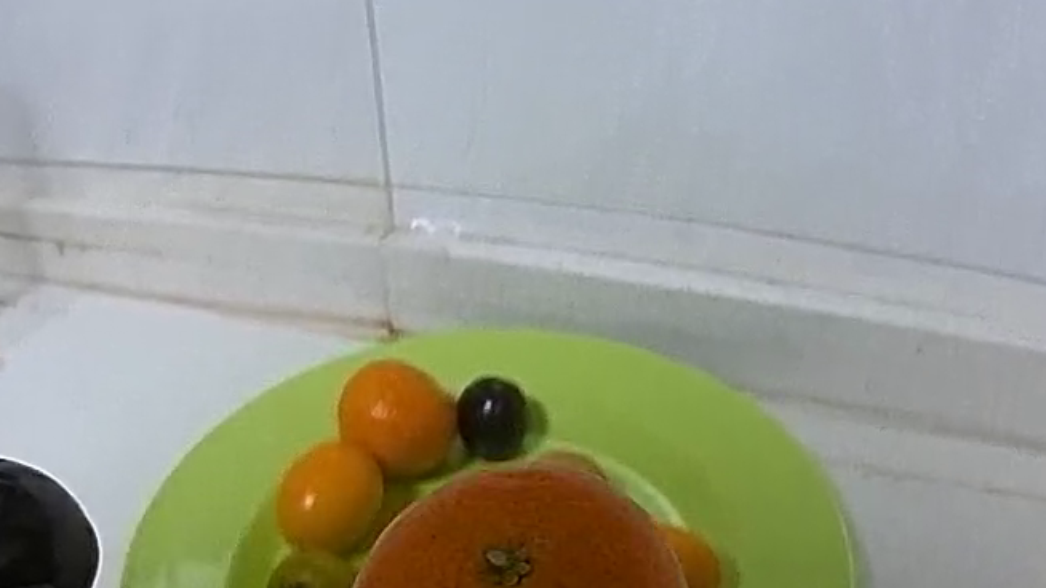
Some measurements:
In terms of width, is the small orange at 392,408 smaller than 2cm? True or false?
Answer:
False.
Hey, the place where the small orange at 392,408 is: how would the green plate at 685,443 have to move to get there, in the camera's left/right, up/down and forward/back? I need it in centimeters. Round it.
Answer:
10 to the left, then 1 up, then 1 back
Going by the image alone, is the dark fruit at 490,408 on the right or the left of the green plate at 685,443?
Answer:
left
